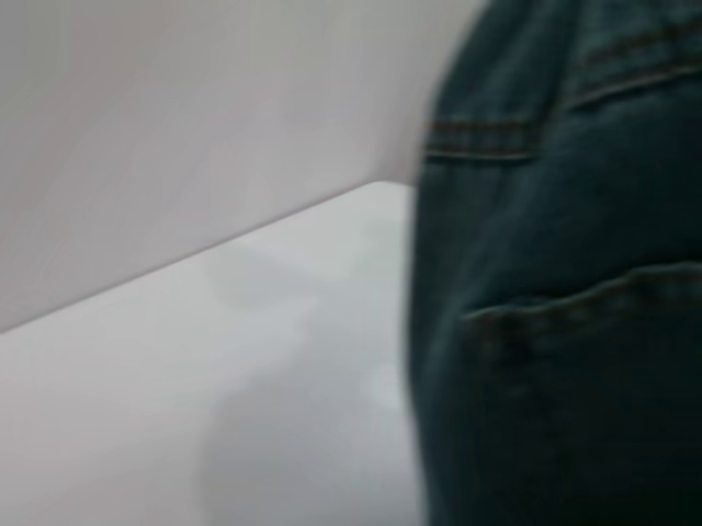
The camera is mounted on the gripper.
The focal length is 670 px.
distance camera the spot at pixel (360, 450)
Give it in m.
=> Approximately 0.31 meters.
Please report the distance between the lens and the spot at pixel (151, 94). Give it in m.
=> Approximately 0.37 meters.
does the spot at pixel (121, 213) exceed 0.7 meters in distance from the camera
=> Nope.
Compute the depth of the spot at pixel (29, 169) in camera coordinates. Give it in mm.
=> Approximately 325 millimeters.
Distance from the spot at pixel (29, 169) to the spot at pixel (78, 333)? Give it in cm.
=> Approximately 9 centimeters.
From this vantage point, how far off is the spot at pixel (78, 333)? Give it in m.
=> Approximately 0.35 meters.
